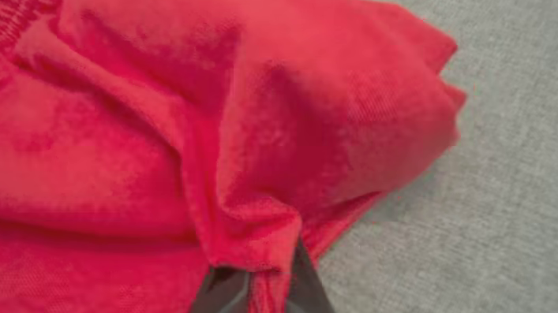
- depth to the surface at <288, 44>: 0.09 m
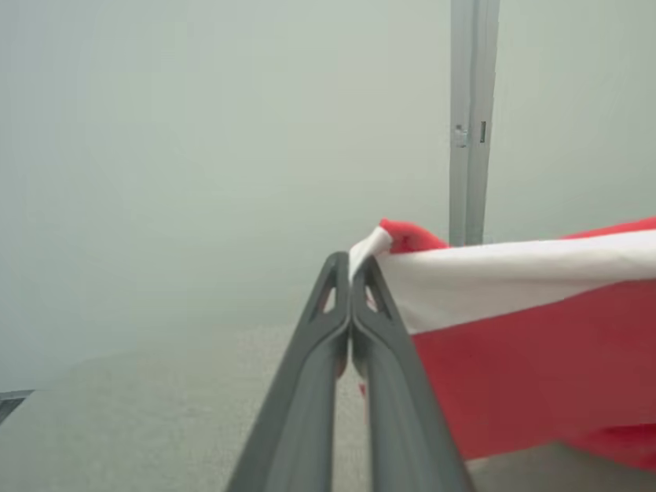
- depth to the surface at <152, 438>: 0.29 m
